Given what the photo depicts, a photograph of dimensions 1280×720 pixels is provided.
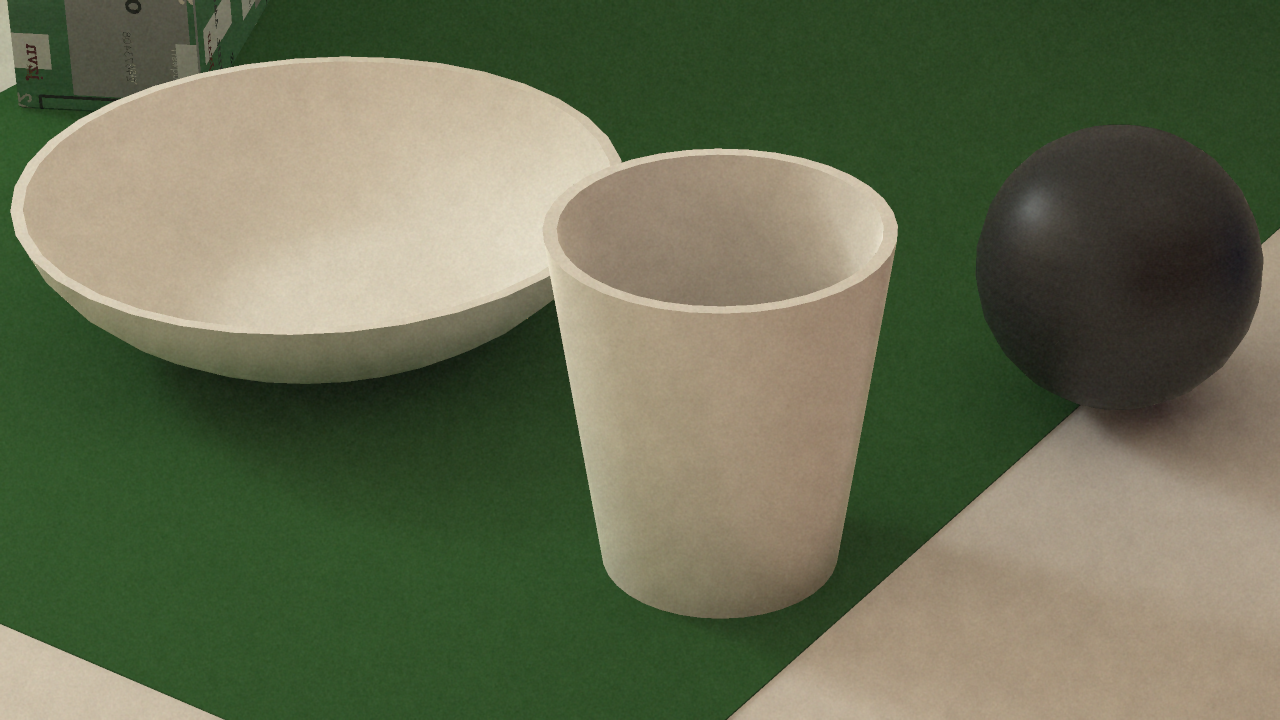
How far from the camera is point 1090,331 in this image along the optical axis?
30.75 inches

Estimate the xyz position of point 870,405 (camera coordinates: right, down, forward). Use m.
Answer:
(0.055, 0.011, 0.821)

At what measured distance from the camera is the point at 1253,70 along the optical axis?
38.61 inches

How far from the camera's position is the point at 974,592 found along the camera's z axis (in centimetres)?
75.2

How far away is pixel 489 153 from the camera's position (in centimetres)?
89.8

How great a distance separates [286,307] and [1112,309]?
0.689 feet

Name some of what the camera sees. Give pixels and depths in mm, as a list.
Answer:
- ball (1119,267): 776 mm

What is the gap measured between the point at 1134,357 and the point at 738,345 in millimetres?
126

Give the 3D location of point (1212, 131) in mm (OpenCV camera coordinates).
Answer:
(157, -63, 947)

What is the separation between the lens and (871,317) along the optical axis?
716 mm

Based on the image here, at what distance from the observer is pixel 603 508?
0.743 meters

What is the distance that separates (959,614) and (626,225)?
111 mm

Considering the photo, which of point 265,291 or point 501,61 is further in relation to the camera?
point 501,61

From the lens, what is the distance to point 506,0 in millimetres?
1029

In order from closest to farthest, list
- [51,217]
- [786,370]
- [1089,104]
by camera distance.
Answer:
[786,370]
[51,217]
[1089,104]

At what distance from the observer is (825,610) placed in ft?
2.445

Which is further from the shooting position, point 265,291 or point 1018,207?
point 265,291

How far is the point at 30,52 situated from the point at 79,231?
0.113m
